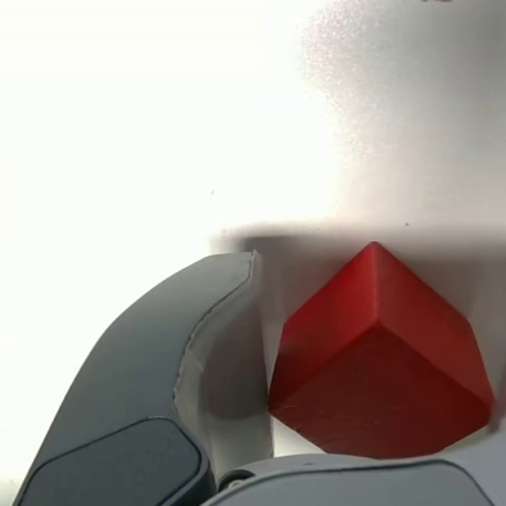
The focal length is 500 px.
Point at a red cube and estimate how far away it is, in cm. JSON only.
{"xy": [382, 361], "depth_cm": 11.2}
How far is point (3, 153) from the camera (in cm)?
14.7
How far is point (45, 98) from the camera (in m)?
0.136
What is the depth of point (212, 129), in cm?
13.2
